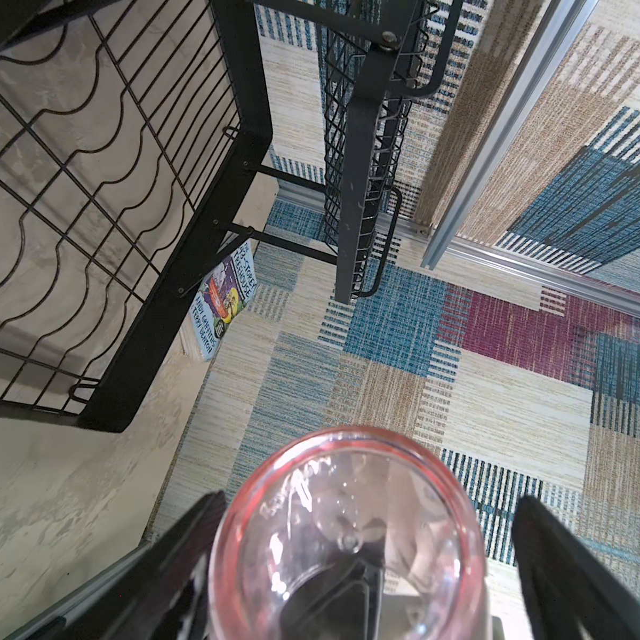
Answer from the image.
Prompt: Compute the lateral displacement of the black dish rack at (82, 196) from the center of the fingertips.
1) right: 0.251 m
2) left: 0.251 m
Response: 2) left: 0.251 m

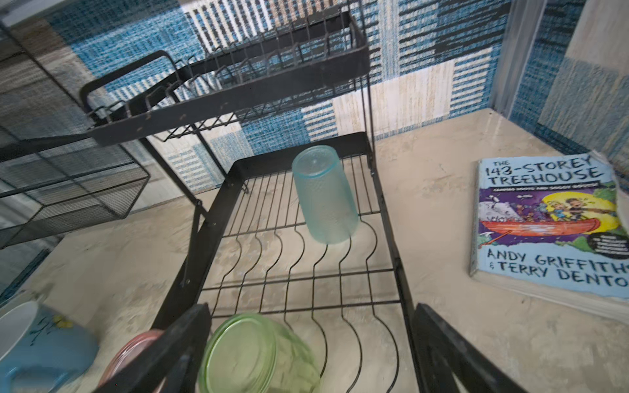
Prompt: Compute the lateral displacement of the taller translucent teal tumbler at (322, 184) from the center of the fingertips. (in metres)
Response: right: 0.011 m

